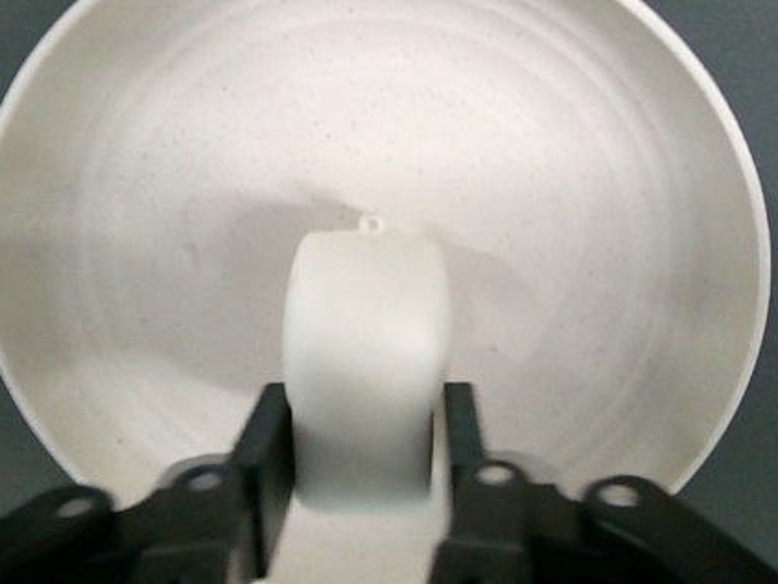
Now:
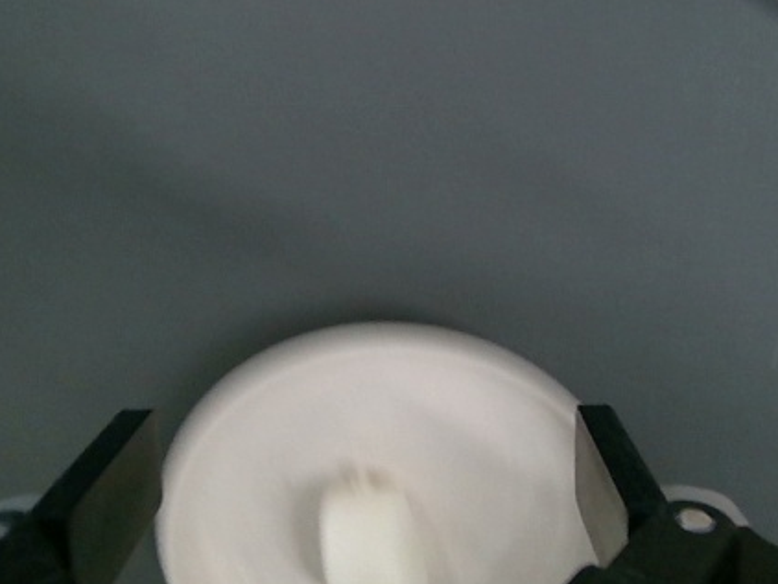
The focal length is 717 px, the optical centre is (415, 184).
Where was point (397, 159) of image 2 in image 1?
out of view
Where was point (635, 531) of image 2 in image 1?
on the gripper
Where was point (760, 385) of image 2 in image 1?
out of view
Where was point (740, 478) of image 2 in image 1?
out of view
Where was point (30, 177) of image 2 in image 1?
out of view
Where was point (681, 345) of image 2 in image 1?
out of view
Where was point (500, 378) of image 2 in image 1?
out of view
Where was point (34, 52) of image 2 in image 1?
out of view
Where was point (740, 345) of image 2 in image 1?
out of view
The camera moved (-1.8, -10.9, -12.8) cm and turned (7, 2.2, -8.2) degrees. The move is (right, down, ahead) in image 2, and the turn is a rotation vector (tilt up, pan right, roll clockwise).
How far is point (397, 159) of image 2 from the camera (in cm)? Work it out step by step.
Same point in image 1: out of view, so can't triangulate
Estimated depth: about 29.2 cm
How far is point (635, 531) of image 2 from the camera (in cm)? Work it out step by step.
Same point in image 1: it moves with the camera, so can't triangulate
Estimated depth: about 11.2 cm
